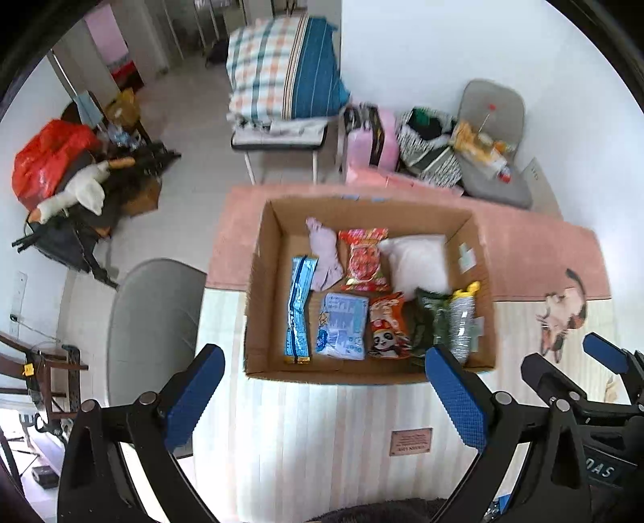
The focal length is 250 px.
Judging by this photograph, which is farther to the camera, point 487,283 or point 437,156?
point 437,156

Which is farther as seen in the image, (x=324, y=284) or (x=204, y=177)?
(x=204, y=177)

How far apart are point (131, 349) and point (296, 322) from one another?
263 mm

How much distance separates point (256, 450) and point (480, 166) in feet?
3.899

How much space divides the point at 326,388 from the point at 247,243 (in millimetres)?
281

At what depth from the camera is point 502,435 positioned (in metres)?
0.047

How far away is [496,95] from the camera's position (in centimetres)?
66.1

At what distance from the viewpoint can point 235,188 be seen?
476 millimetres

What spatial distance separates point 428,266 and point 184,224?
135.2 centimetres

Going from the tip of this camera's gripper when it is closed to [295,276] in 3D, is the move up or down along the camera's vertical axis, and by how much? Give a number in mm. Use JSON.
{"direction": "up", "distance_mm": 29}

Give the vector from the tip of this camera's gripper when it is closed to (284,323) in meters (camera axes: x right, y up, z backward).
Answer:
(-0.059, -0.043, -0.244)

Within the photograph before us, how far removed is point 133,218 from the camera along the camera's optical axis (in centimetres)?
129.5

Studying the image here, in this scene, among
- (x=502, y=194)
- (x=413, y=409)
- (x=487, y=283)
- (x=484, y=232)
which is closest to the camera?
(x=487, y=283)

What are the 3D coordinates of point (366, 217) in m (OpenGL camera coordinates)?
(0.066, 0.086, -0.368)

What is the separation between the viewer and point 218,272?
0.412 meters

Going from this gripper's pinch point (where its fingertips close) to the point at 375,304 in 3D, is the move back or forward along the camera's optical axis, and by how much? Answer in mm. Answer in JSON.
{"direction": "forward", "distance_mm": 225}

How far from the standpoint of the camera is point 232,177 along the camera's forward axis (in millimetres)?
1360

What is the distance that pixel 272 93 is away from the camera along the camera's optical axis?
2.557 feet

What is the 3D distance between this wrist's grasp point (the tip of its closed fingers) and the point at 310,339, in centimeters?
24.4

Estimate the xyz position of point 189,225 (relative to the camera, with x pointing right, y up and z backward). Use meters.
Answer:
(-0.768, 0.274, -1.252)

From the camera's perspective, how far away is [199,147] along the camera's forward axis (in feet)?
4.875

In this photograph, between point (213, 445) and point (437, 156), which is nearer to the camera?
point (213, 445)

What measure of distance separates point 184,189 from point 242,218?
123.5cm

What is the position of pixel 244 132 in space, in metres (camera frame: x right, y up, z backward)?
(-0.346, 0.620, -0.921)

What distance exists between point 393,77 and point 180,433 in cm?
120.2

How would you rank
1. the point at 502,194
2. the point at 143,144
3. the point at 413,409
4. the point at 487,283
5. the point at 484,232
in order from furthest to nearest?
the point at 143,144, the point at 502,194, the point at 484,232, the point at 413,409, the point at 487,283

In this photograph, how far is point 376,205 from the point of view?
34.2 cm
